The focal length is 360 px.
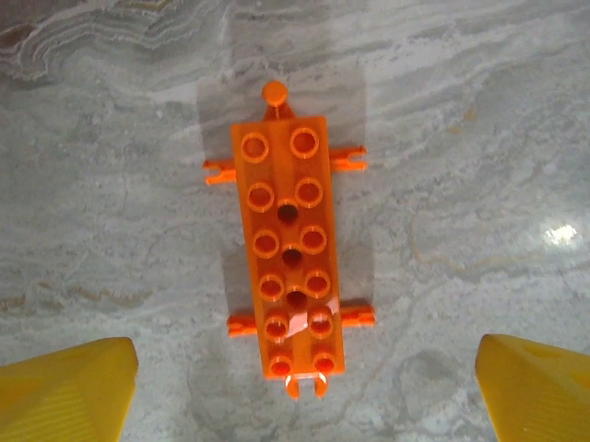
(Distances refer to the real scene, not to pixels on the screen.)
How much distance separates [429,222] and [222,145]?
0.086 m

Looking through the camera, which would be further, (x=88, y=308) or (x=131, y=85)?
(x=88, y=308)

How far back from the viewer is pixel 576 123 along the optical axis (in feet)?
0.440

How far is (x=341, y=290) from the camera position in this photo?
0.150 meters

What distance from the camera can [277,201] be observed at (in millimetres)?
123

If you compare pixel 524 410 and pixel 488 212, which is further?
pixel 488 212

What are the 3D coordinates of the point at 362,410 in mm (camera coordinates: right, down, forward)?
(29, 86, 164)

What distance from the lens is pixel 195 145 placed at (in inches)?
5.41

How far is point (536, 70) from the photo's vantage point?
5.12 inches

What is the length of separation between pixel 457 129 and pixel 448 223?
0.036 meters

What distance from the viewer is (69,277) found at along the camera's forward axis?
0.150 m

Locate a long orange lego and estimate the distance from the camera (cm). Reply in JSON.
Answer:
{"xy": [290, 249], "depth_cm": 13.2}

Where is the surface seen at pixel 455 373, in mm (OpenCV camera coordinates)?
(69, 67, 159)

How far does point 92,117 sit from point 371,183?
109 mm

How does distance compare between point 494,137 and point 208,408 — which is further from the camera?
point 208,408

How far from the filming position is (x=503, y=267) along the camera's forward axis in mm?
147

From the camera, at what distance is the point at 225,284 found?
0.150 meters
